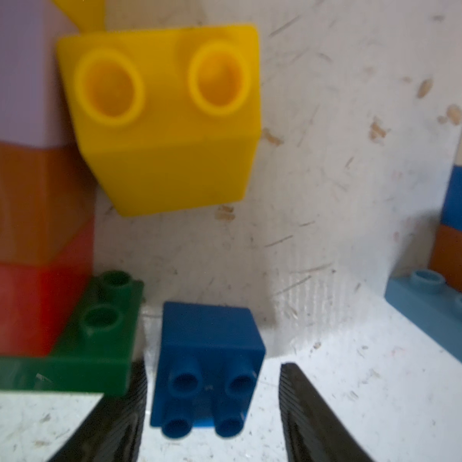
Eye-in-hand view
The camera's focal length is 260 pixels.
hmm, the small blue lego brick at pixel (x=459, y=318)... left of my hand or right? Tell me briefly.
From what I can see, right.
Looking through the gripper camera, what's the vertical distance between the gripper's aim line and the small blue lego brick at pixel (x=459, y=318)? Measure in cm. Tell me briefly.
3.2 centimeters up in the tool frame.
which direction should the robot hand go, and how much, to face the yellow brick at pixel (x=164, y=90) straight on
Measure in cm. Answer in a sentence.
Slide 0.8 centimeters left and 8.8 centimeters up.
